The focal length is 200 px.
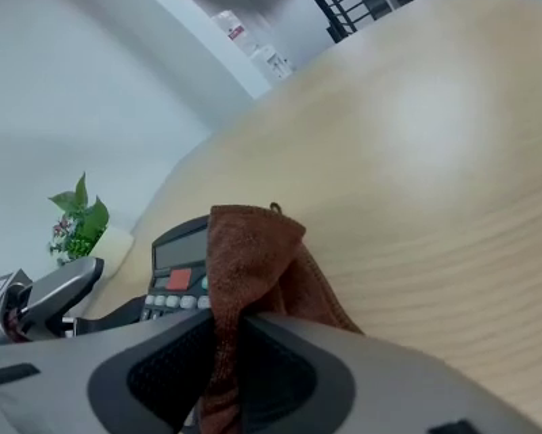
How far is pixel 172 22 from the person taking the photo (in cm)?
69.9

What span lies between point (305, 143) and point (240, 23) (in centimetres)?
191.3

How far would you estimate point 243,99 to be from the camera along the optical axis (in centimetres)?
104.2

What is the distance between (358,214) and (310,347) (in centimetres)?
9.3

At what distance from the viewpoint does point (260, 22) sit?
3.636 meters

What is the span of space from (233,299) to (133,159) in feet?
2.483

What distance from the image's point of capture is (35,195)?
0.323 metres

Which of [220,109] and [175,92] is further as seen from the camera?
[220,109]

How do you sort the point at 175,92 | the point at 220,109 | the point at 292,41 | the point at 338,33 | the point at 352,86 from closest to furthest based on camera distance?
the point at 352,86
the point at 175,92
the point at 220,109
the point at 338,33
the point at 292,41

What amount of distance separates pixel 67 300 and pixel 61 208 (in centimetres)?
37.1

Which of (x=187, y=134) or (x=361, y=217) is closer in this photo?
(x=361, y=217)

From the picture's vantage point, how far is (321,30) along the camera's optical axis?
3.814 m

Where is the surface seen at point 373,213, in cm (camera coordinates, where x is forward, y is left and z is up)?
(13.2, -6.7, 0.2)

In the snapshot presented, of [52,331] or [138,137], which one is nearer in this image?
[52,331]

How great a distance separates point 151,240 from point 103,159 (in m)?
0.430

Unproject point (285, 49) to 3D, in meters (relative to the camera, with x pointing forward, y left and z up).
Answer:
(4.124, -0.529, 4.029)

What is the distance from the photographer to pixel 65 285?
96mm

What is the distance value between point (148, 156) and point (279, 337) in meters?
0.817

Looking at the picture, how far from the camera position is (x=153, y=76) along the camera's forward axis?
0.793 metres

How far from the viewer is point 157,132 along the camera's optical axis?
2.439 ft

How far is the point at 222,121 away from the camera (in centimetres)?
112.7

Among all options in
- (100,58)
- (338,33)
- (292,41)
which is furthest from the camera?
(292,41)

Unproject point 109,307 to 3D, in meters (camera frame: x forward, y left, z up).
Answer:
(0.289, 0.292, -0.178)
